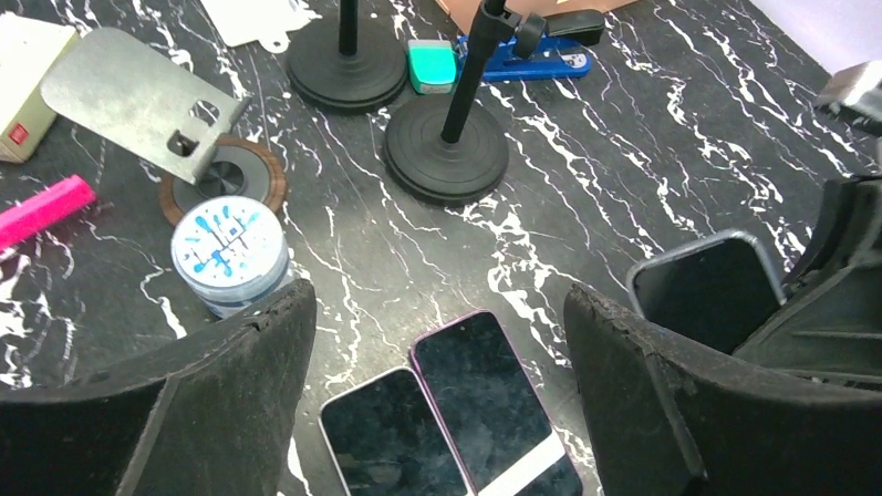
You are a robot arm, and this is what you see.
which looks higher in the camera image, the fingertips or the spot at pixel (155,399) The fingertips
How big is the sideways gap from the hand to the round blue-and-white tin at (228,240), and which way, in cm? 13.0 to the left
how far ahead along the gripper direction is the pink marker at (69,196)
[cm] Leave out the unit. 15.3
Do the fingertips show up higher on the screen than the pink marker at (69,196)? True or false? False
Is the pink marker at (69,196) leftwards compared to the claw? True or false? True
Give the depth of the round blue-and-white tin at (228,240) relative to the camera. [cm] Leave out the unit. 28.9
